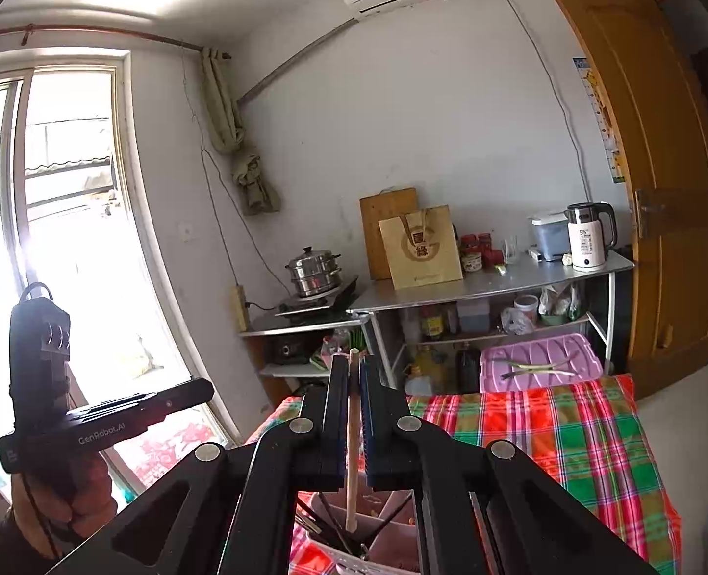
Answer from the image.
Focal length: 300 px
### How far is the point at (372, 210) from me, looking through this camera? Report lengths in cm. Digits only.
154.4

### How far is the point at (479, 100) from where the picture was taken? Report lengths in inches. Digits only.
46.7

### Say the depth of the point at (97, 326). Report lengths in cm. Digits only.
234.2

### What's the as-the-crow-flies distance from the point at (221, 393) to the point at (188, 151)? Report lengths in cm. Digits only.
126.9

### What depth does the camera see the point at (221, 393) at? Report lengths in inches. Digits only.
53.5

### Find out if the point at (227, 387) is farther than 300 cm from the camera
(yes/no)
No.

